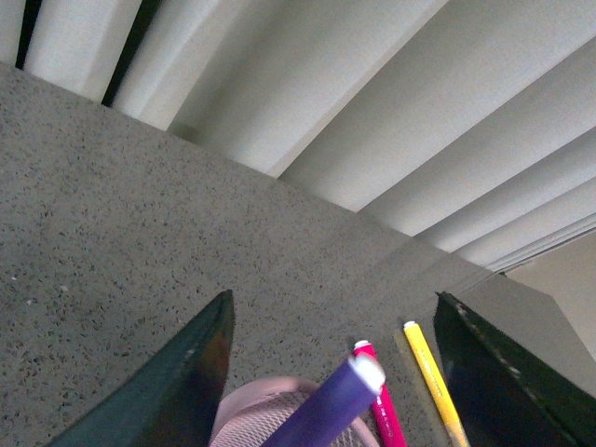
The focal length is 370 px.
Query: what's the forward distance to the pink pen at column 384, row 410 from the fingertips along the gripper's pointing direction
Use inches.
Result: 4.1 inches
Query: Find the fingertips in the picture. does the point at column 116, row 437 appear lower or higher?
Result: lower
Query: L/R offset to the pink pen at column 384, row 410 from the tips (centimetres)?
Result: 6.0 centimetres right
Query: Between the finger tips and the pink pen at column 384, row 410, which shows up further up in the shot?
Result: the finger tips
